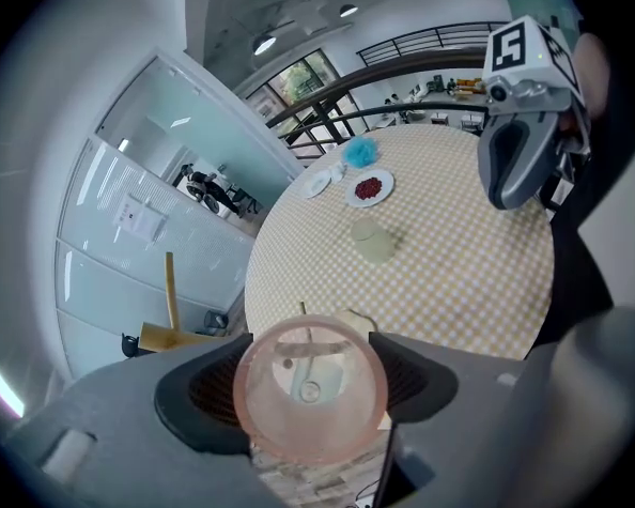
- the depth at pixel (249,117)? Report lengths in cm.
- 124.3 centimeters
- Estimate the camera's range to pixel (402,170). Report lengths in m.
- 0.427 meters
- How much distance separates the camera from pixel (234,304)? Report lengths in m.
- 2.077 meters
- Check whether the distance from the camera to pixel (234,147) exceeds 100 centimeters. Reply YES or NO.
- YES
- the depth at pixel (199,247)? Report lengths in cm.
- 157.2 centimeters
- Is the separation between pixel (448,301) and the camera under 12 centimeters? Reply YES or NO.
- NO
